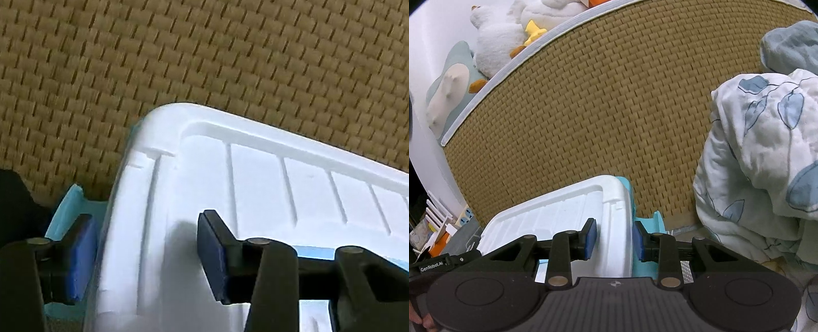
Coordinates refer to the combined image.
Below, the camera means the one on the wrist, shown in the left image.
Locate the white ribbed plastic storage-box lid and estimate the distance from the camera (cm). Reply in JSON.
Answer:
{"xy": [295, 194], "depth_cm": 21.3}

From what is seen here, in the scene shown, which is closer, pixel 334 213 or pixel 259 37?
pixel 334 213

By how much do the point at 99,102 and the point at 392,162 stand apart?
0.289 meters

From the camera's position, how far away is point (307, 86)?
0.358 meters

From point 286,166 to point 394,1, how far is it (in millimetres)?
219

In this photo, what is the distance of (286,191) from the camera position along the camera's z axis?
21.1cm

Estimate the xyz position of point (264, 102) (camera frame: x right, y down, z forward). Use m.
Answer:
(0.051, -0.053, 0.360)

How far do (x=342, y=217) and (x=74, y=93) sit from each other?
0.231 meters

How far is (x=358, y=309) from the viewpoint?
7.5 centimetres

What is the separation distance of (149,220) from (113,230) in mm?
15

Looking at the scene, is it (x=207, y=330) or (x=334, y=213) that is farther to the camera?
(x=334, y=213)

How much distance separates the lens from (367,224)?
22.4 centimetres

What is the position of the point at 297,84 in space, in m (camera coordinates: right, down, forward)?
(0.081, -0.068, 0.356)

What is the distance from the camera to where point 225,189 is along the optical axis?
194 mm

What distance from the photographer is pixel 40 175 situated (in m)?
0.363

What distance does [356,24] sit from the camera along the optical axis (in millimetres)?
338

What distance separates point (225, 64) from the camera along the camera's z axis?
0.340 meters
